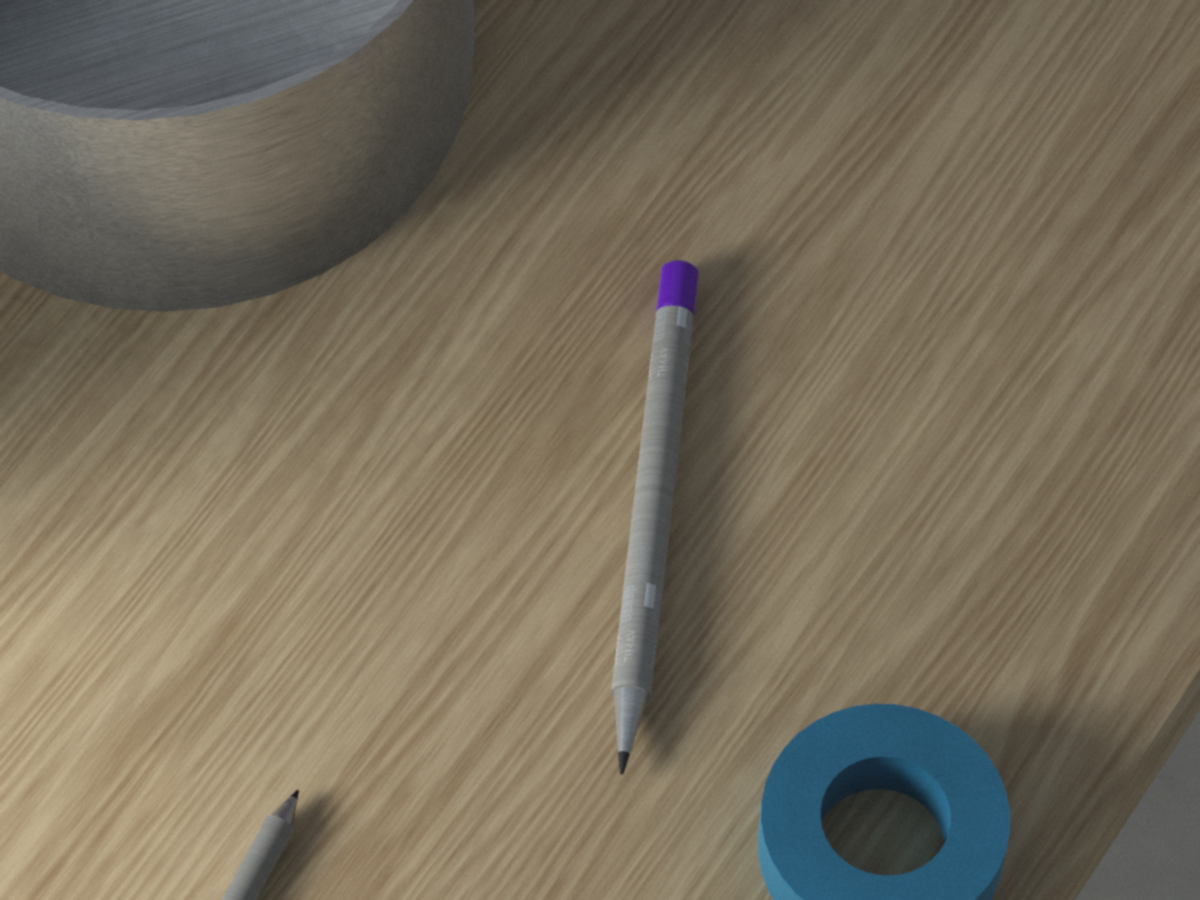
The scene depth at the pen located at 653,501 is 110.6 cm.
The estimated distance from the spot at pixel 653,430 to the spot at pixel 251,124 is 13.4 cm.
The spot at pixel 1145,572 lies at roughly 110.9 cm from the camera.
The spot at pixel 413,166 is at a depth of 114.6 cm.
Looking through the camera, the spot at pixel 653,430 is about 111.7 cm away.
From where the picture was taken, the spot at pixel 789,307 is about 114.8 cm away.
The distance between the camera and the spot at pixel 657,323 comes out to 113.6 cm.
